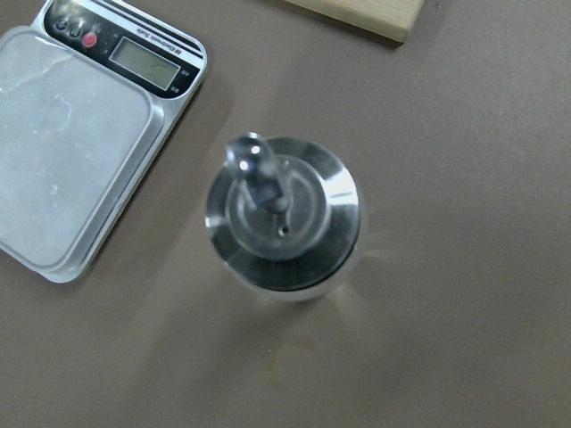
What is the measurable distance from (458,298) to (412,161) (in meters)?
0.098

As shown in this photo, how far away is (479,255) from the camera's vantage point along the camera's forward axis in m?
0.278

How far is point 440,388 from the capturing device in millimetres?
271

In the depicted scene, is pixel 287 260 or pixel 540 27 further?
pixel 540 27

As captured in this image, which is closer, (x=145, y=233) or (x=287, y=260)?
(x=287, y=260)

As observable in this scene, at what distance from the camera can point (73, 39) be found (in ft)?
1.040

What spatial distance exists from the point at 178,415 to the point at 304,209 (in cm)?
23.5

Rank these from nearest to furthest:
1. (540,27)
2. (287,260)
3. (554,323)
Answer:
1. (287,260)
2. (554,323)
3. (540,27)

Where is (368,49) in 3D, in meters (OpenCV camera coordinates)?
(0.061, -0.122, 0.307)

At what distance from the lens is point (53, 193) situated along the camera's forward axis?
0.284m

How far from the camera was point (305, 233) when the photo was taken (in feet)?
0.407

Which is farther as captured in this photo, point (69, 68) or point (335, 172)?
point (69, 68)

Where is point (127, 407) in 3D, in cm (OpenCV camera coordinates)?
(-11.5, 14.0, 29.6)

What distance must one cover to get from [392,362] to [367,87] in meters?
0.195

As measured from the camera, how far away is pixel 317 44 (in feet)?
1.026

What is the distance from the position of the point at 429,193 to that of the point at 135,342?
0.238 m

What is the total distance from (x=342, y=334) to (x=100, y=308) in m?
0.180

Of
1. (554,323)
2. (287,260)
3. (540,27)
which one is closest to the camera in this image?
(287,260)

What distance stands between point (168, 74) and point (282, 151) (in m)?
0.207

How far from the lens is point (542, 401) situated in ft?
0.860

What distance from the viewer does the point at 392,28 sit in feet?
0.962

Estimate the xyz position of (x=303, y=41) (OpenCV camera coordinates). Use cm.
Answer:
(1.3, -13.1, 31.5)

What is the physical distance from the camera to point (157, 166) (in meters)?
0.316
